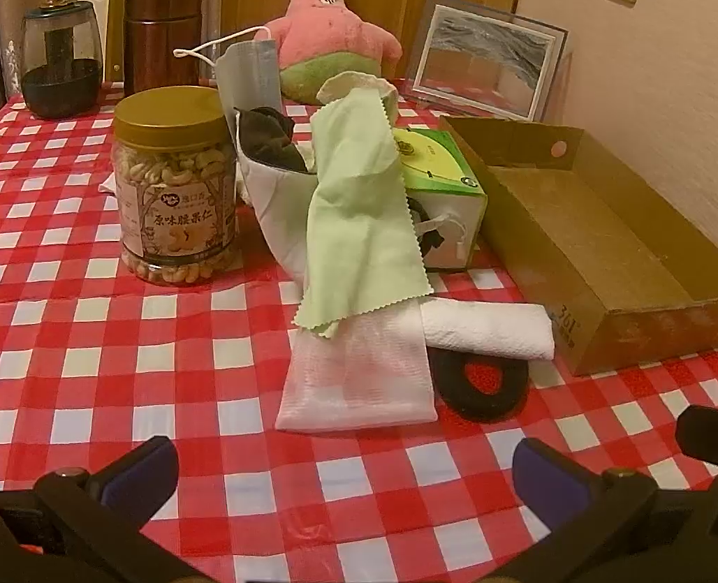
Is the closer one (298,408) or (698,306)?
(298,408)

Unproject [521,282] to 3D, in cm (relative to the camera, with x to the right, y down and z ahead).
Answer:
(14.2, -0.9, 44.1)

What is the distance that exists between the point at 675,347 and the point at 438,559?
28.4cm

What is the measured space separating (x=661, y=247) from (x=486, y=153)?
0.242 meters

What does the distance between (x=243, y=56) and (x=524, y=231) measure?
0.270 m

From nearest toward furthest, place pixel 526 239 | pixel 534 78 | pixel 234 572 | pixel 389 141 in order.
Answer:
pixel 234 572 → pixel 389 141 → pixel 526 239 → pixel 534 78

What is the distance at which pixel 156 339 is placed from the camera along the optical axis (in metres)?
0.359

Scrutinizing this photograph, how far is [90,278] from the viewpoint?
39.9 centimetres

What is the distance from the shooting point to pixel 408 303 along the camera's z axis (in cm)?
35.7

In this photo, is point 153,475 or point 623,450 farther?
point 623,450

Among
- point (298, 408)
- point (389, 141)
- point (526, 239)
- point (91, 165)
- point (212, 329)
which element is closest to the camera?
point (298, 408)

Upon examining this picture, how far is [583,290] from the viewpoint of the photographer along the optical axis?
0.355m

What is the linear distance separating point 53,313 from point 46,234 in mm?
119

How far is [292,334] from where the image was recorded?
37.7cm

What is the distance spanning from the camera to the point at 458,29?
2.360 ft

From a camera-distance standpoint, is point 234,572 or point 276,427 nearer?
point 234,572

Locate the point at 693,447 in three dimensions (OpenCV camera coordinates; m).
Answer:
(0.124, 0.056, 0.157)

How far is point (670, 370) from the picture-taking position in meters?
0.390

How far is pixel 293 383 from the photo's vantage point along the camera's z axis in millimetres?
317

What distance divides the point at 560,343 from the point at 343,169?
21.3 centimetres

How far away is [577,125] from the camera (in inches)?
28.10

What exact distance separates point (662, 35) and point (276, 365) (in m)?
0.590

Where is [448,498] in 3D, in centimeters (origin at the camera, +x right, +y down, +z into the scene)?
(5.3, 12.1, 28.5)
